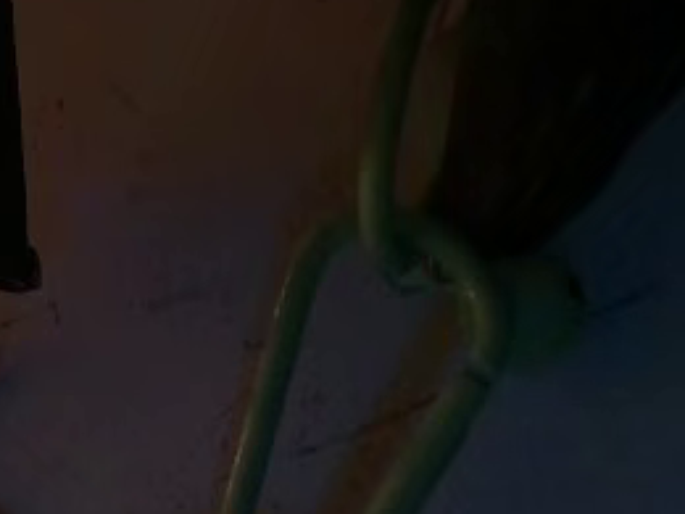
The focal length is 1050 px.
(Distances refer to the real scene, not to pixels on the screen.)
The direct distance between point column 48, row 325 and point column 359, row 401 works out to 1.6 inches.
The direct distance between point column 417, row 470 and point column 583, row 507 works out to 0.7 inches.
The direct distance between point column 248, row 264 and point column 154, row 481 works out to 1.1 inches.
In camera coordinates, point column 154, row 481 has a depth of 4.6 inches.
